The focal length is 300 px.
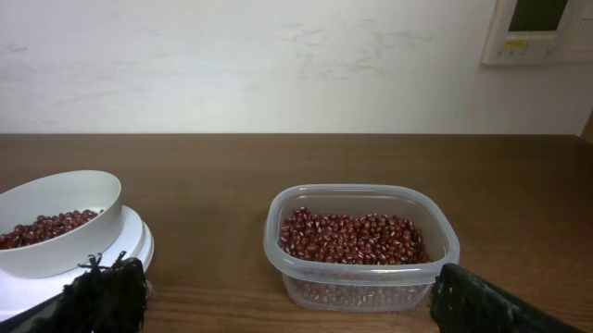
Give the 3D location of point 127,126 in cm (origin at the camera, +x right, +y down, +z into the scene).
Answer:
(-35.2, -8.5, 63.3)

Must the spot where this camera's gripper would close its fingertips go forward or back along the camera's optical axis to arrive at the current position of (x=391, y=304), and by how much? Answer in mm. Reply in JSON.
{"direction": "forward", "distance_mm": 160}

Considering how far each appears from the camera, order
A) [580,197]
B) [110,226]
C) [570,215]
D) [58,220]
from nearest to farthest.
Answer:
[110,226] → [58,220] → [570,215] → [580,197]

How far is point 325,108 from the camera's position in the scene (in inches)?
23.87

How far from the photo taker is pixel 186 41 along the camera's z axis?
55.1 centimetres

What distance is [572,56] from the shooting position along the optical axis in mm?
542

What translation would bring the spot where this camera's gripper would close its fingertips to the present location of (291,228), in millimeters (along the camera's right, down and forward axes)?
(-2, 26, 195)

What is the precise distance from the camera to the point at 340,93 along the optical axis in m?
0.59

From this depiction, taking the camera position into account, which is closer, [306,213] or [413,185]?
[306,213]

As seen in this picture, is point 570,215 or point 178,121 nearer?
point 570,215

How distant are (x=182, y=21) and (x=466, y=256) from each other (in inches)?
22.42

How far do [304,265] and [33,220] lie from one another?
28.7 centimetres

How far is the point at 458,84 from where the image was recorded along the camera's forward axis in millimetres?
578

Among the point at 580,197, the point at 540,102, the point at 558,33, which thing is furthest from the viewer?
the point at 540,102

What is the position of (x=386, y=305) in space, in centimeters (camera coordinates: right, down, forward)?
(8.0, 11.9, 25.6)

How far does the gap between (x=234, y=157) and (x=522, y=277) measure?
0.43m

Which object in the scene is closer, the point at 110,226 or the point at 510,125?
the point at 110,226

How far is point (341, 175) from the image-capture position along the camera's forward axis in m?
0.48

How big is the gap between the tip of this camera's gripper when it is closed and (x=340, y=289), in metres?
0.17

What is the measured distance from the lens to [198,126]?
24.78 inches

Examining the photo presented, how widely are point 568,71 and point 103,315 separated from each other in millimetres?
777

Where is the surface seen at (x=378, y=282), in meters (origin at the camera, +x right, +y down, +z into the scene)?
(0.063, 0.086, 0.222)

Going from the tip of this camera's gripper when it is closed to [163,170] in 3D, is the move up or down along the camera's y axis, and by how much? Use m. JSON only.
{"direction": "up", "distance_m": 0.028}

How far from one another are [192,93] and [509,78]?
0.61 meters

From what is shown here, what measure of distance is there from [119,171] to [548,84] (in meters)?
0.80

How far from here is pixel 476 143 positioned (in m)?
0.58

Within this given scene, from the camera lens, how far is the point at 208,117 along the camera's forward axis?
0.62m
